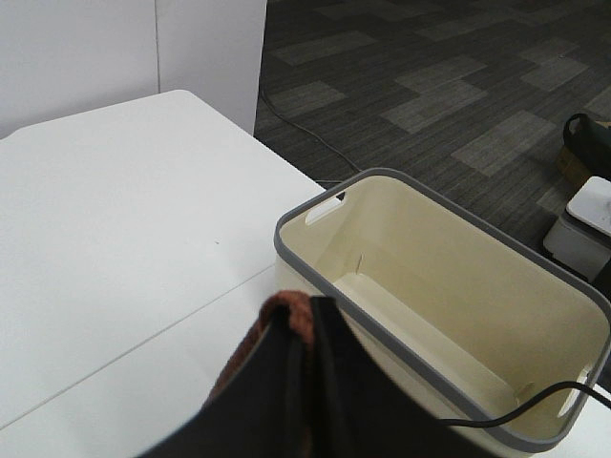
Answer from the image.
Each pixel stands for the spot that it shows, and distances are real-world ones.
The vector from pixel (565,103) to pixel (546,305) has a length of 328.4 cm.
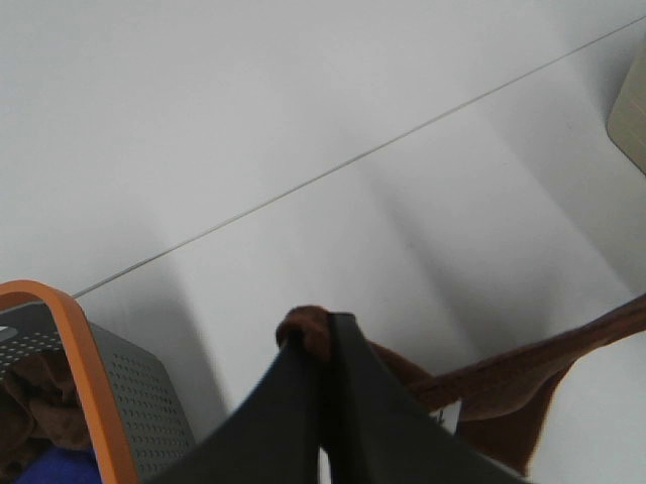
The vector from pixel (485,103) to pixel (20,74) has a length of 66.4 cm.
